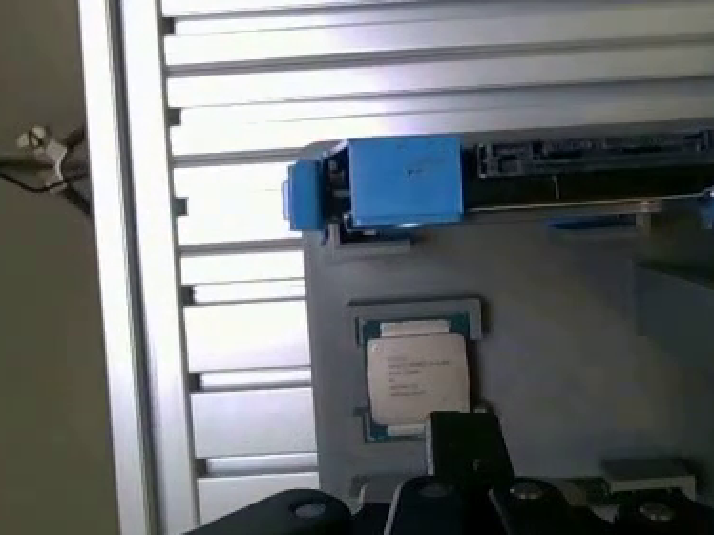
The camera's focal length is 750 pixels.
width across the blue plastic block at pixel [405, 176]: 2.5cm.
